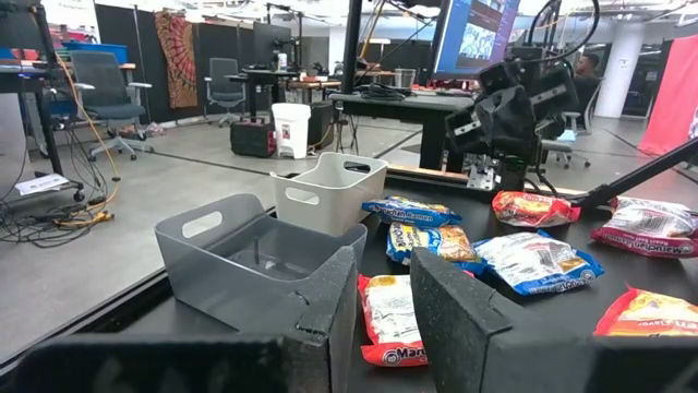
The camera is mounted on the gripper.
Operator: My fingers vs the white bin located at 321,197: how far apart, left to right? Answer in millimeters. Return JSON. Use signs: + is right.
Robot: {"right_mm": -56}
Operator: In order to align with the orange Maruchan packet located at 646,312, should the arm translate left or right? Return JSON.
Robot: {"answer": "right"}
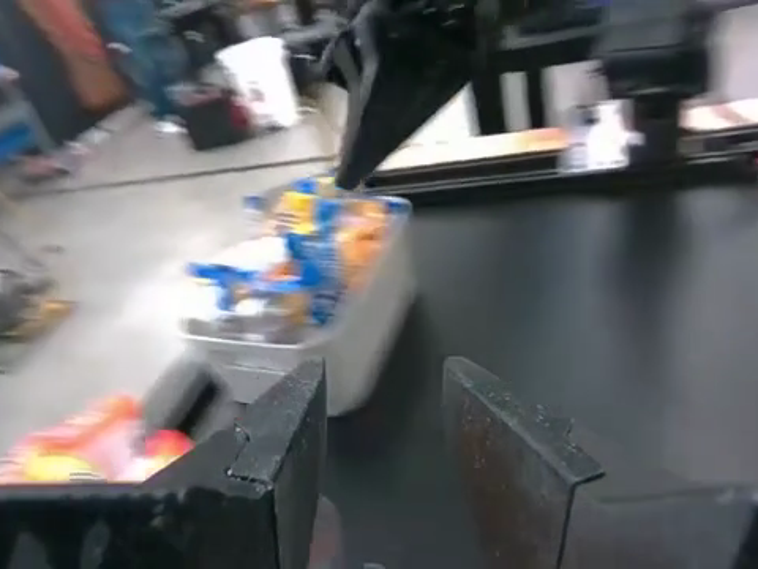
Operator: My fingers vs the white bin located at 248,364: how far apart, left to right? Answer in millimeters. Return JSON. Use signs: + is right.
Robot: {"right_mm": -76}
